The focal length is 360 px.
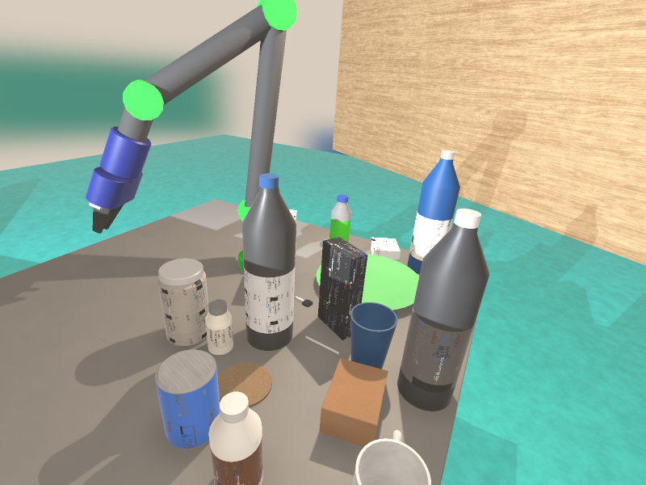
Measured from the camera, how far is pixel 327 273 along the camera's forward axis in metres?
0.678

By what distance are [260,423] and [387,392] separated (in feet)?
0.816

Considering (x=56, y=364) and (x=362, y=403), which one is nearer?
(x=362, y=403)

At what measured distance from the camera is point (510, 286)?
88.25 inches

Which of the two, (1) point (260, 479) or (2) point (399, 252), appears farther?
(2) point (399, 252)

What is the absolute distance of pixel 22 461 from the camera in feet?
1.463

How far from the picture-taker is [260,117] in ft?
2.458

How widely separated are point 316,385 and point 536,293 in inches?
82.08

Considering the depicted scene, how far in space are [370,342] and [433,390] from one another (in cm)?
11.4

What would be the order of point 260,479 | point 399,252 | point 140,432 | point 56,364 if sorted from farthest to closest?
point 399,252 → point 56,364 → point 140,432 → point 260,479

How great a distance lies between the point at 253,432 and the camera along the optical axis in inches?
15.36

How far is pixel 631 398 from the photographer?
1.482 m

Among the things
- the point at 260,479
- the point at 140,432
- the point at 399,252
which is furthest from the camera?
the point at 399,252

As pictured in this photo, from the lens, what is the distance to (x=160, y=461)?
0.456 meters

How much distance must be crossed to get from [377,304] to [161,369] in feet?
1.126

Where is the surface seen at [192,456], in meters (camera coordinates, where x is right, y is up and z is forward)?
(-0.170, -0.279, 0.465)

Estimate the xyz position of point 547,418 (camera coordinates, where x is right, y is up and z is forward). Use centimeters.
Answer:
(86.0, -67.4, 137.0)

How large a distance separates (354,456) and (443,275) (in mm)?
270

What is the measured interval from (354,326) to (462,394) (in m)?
1.128

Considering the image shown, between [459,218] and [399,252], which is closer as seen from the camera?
[459,218]

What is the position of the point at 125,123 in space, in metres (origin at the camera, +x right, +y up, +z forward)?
(-0.357, 0.215, 0.645)

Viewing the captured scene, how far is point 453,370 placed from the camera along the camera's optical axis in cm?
51.9

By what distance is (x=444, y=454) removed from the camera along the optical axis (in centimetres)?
48.9
